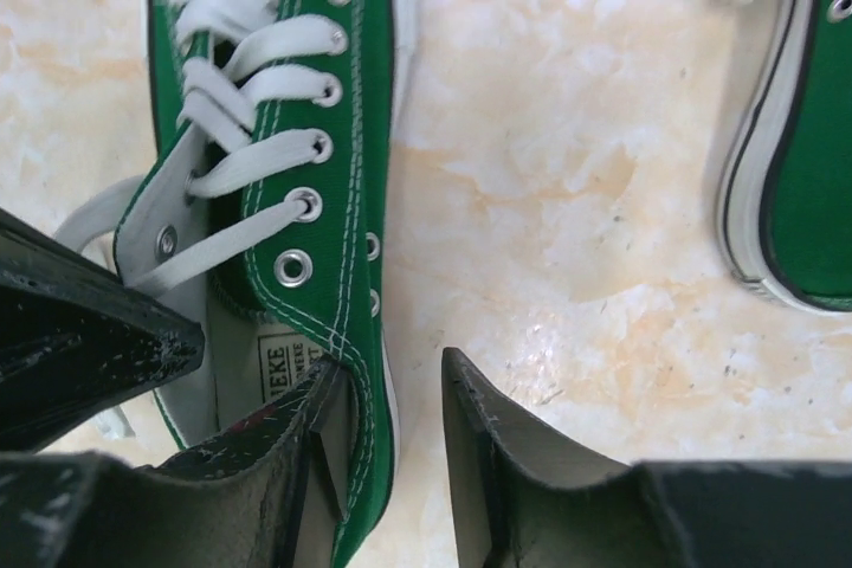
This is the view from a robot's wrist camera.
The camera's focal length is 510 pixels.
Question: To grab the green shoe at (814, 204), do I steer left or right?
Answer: right

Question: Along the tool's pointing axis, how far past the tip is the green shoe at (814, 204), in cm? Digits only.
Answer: 3.9

